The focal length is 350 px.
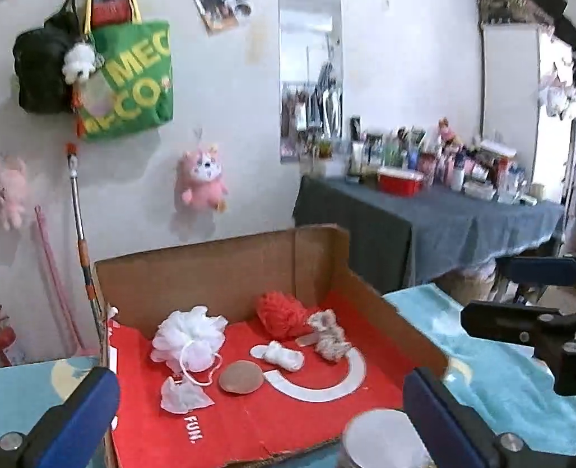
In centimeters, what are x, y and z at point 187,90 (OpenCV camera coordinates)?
(-35.8, -53.9, 115.7)

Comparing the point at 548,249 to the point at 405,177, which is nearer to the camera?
the point at 405,177

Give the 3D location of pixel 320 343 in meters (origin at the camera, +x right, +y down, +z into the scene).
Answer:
(0.044, 0.145, 0.441)

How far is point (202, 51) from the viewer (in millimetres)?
1129

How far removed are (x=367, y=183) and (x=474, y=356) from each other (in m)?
0.97

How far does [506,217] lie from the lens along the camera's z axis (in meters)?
1.08

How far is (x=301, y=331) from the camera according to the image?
0.47 metres

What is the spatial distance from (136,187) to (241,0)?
84.0 cm

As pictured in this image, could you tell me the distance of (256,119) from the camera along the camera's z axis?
1303mm

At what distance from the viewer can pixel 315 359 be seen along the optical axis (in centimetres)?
43.1

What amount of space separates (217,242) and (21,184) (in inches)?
38.65

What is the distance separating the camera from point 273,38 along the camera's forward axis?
1214mm

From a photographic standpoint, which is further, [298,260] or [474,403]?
[298,260]

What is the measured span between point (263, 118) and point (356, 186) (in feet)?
1.47

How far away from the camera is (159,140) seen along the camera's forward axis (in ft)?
3.86

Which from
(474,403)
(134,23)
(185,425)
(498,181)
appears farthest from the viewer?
(498,181)

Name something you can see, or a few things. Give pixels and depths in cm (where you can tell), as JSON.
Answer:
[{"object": "open cardboard box", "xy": [204, 286], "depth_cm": 46.1}, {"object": "white cotton roll", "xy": [284, 355], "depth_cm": 41.1}, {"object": "red net sponge", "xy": [282, 316]}, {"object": "pale scrunchie", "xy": [329, 336], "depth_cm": 44.8}, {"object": "white bath pouf", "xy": [189, 338], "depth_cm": 38.9}]

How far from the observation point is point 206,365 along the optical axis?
383 mm
